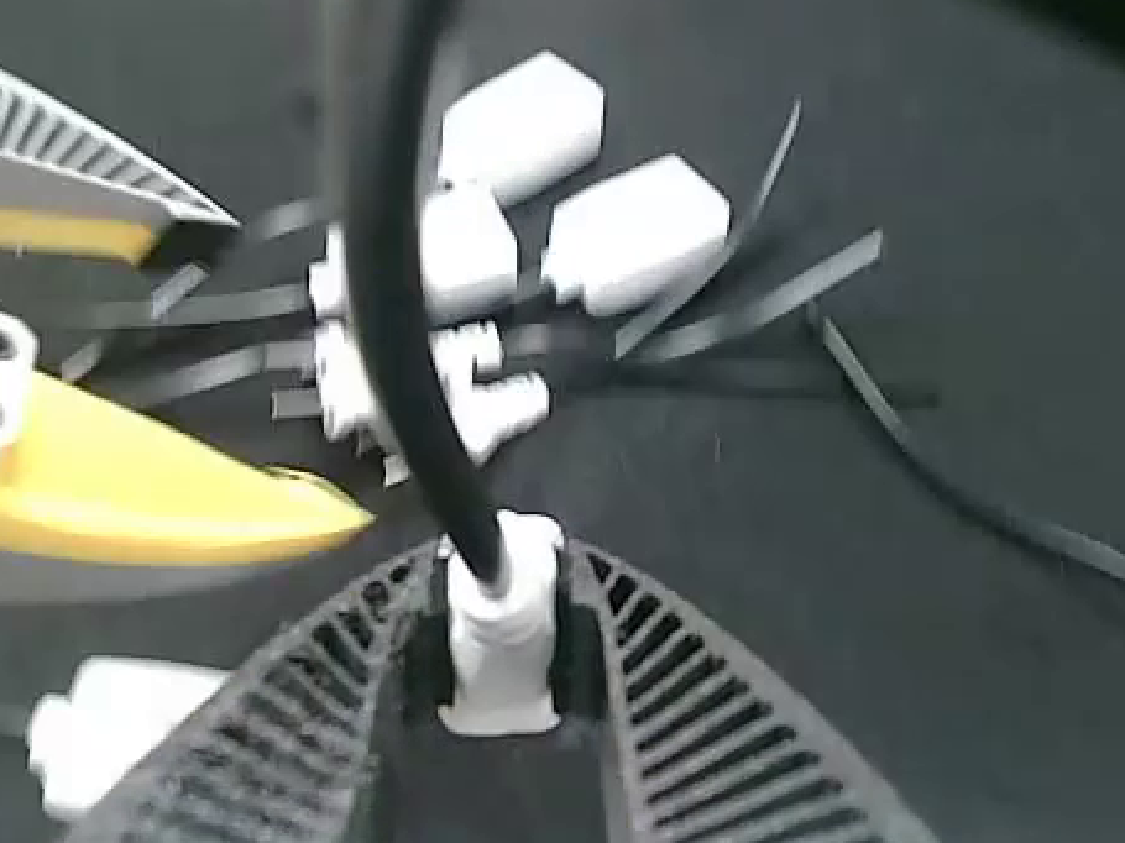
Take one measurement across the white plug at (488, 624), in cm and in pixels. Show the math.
Actual span ≈ 1.2 cm
Edge pixels: (447, 624), (556, 626)
Span in the image = √((556 − 447)² + (626 − 624)²) = 109 px
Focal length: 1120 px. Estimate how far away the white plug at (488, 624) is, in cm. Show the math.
Distance = focal length × actual span / span in the image = 1120 × 1.2 / 109 = 12.3 cm
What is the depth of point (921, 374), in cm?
30.6
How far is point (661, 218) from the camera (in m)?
0.319
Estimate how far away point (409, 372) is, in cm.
8.5
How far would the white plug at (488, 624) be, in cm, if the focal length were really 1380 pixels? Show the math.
Distance = focal length × actual span / span in the image = 1380 × 1.2 / 109 = 15.2 cm
